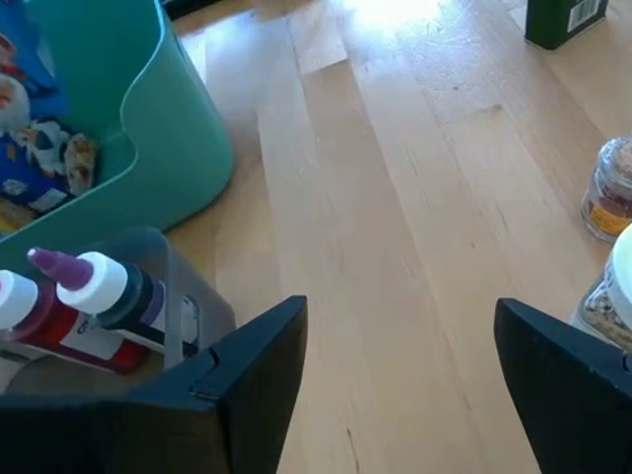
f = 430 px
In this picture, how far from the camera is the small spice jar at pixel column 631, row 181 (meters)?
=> ~0.189 meters
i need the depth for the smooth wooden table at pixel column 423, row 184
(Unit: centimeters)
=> ~29.1 centimeters
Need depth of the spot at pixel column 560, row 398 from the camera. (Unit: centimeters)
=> ~7.2 centimeters
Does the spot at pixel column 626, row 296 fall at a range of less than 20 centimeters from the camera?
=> Yes
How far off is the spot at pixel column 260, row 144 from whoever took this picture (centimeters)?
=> ~36.7 centimeters
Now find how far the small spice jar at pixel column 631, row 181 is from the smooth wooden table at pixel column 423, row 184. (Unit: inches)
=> ~5.0 inches
